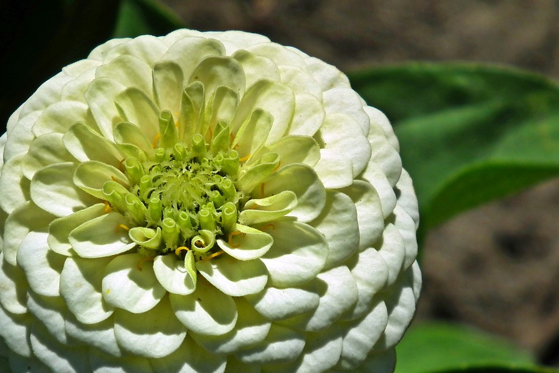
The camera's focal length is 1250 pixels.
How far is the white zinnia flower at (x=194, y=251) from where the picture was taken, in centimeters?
It's 20 cm away.
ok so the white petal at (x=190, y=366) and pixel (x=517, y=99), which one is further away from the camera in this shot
The farther one is pixel (x=517, y=99).
